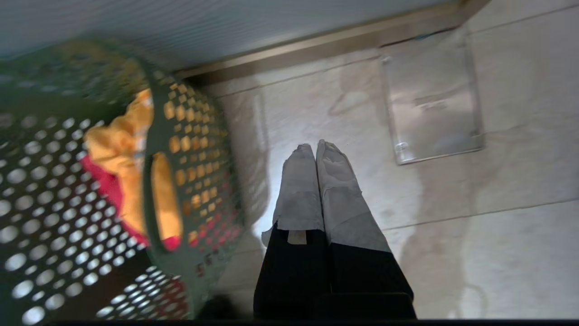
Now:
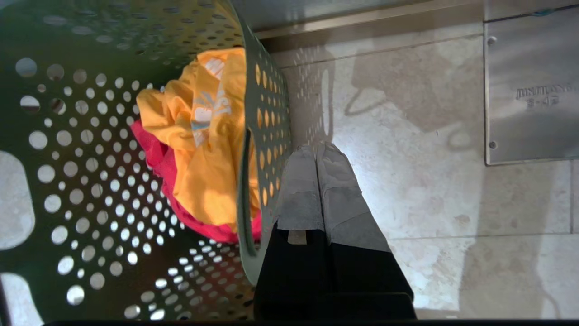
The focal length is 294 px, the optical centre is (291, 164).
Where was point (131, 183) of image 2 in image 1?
[86, 210]
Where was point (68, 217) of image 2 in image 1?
[23, 245]
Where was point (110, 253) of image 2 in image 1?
[67, 276]
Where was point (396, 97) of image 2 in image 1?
[317, 113]
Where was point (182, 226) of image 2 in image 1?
[141, 247]
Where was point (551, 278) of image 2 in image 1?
[465, 256]
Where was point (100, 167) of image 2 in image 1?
[55, 198]
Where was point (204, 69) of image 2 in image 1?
[144, 105]
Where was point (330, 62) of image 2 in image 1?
[259, 89]
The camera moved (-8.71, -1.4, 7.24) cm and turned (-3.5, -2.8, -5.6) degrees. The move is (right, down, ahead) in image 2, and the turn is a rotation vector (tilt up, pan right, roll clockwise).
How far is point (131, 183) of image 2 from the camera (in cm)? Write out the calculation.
Match in image 1: (86, 210)
Lens distortion: small
Without the rotation = (86, 210) rotated by (3.5, 2.8, 5.6) degrees = (105, 172)
Shift in x = 105 - 131 = -26 px
Pixels from centre = 105 - 291 = -186 px
Depth = (focal length × move right - pixels from centre × move ahead) / shift = (294 × (-8.71) - (-186) × 7.24) / (-26) = (-2560.74 - (-1346.64)) / (-26) = -1214.1 / (-26) = 46.7 cm
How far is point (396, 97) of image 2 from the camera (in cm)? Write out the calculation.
Match in image 1: (317, 113)
Lens distortion: small
Without the rotation = (317, 113) rotated by (3.5, 2.8, 5.6) degrees = (338, 97)
Shift in x = 338 - 396 = -58 px
Pixels from centre = 338 - 291 = 47 px
Depth = (focal length × move right - pixels from centre × move ahead) / shift = (294 × (-8.71) - 47 × 7.24) / (-58) = (-2560.74 - 340.28) / (-58) = -2901.02 / (-58) = 50.0 cm
